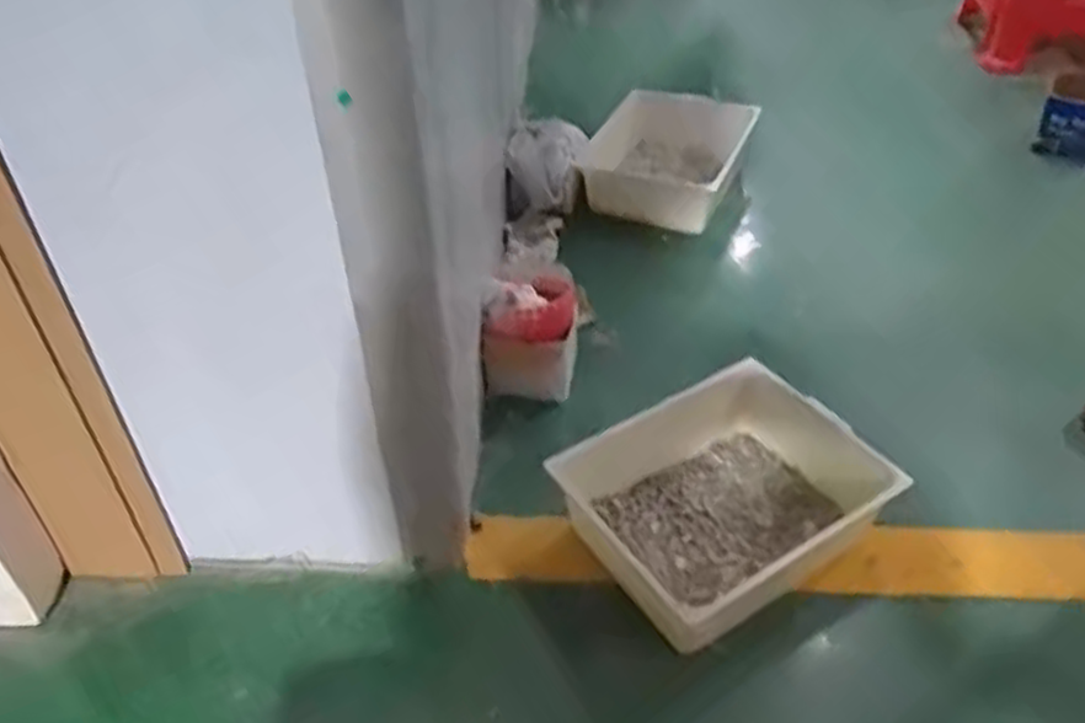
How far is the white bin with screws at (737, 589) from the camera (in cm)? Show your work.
Opposite edges: (605, 569), (839, 417)
Physical size: about 36.2 cm
Size in the image = sqrt((839 - 605)^2 + (569 - 417)^2) = 279 px
Focal length: about 920 px
Distance = focal length * physical size / size in the image = 920 * 36.2 / 279 = 119.4 cm
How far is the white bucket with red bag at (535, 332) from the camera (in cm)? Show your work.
Opposite edges: (536, 275), (536, 400)
Physical size: about 19.3 cm
Size in the image = 400 - 275 = 125 px
Distance = focal length * physical size / size in the image = 920 * 19.3 / 125 = 142.0 cm
